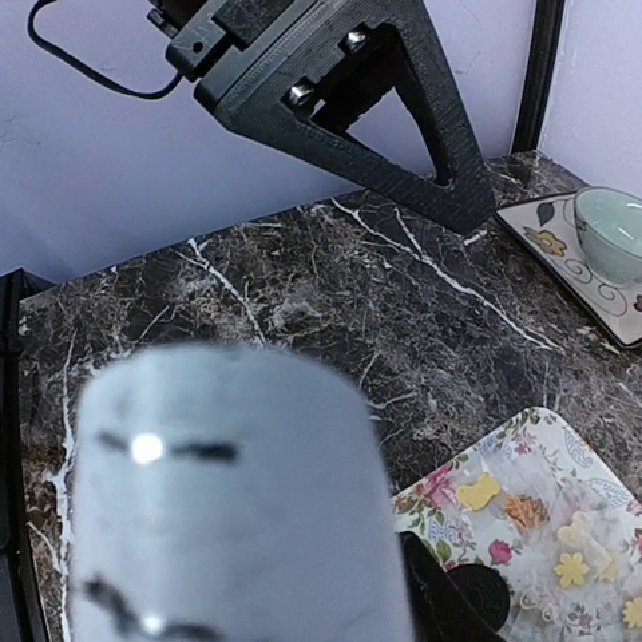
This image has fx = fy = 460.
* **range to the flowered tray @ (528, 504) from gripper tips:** 21.7 cm.
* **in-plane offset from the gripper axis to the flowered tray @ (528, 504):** Right 14.1 cm, then down 12.1 cm.
